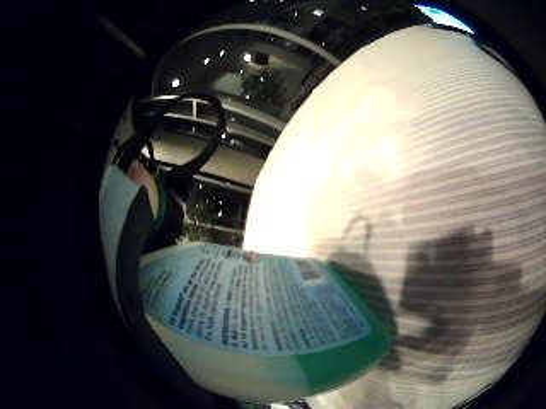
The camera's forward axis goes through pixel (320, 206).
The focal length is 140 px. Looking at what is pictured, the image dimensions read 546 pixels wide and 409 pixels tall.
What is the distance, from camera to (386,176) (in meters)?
0.093

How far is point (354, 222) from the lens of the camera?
10.5 centimetres

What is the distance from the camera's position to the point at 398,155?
0.088 meters

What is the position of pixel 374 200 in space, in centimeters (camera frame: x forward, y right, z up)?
(9.6, 3.9, 0.4)

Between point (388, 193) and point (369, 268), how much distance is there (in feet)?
0.170

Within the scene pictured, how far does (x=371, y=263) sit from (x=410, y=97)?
146mm

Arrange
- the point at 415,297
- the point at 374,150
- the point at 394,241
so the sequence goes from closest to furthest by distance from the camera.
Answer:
the point at 415,297, the point at 394,241, the point at 374,150

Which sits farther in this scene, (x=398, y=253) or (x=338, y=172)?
(x=338, y=172)

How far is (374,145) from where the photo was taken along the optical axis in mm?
109

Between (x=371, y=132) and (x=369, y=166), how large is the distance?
0.040 m

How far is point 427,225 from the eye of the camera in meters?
0.062

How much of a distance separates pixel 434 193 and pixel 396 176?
3.0cm

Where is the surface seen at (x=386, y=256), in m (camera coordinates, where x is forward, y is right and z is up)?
(0.076, 0.040, -0.031)

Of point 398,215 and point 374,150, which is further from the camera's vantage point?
point 374,150

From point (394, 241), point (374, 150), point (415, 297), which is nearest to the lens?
point (415, 297)

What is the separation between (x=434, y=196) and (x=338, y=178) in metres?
0.090

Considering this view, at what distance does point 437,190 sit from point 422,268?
4.4 cm

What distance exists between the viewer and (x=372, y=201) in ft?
0.317

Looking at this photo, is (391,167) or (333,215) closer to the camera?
(391,167)

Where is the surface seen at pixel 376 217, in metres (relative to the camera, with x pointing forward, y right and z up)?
(0.091, 0.038, -0.008)

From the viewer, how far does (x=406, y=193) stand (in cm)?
7.7

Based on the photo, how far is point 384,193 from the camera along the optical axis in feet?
0.297

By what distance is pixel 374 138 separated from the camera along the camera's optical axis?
0.363ft
